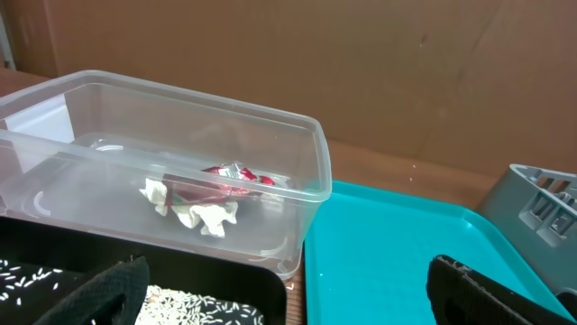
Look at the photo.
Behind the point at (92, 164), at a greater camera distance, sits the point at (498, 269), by 13.5 centimeters.
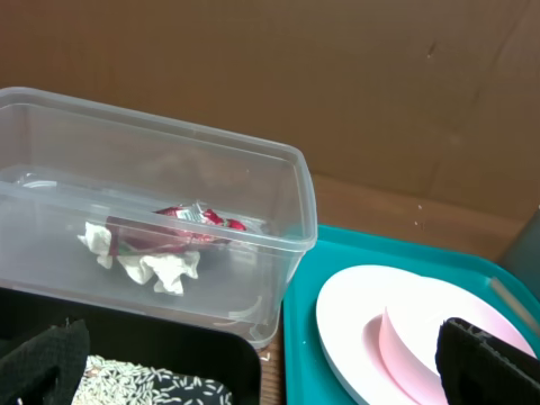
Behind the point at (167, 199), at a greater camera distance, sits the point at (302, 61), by 11.3 centimeters.
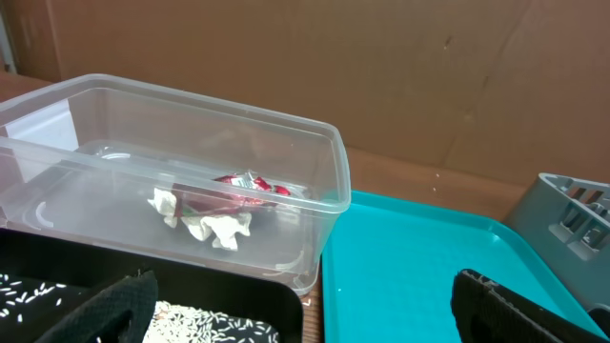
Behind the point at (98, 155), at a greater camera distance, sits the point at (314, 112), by 21.0 centimeters.
